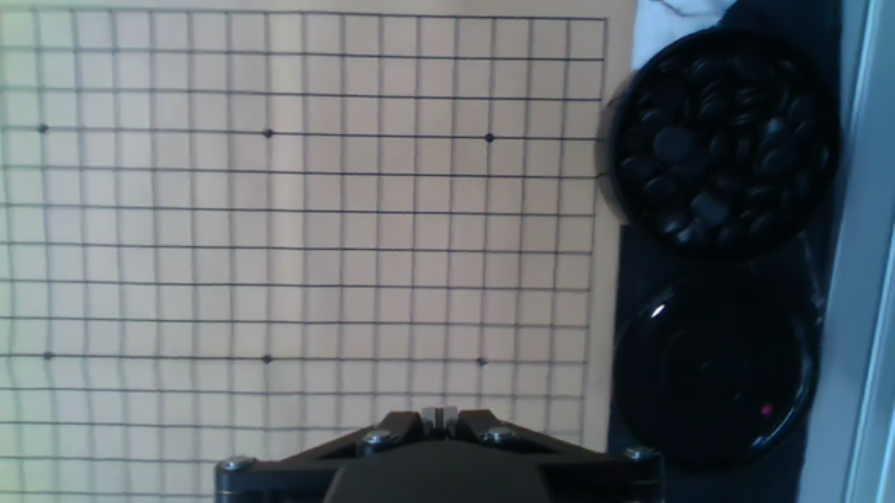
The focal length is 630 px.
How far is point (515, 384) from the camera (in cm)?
40.6
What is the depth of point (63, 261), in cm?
39.0
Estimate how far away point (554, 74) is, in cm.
38.3
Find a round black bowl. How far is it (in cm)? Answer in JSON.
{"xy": [719, 152], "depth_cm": 35.3}
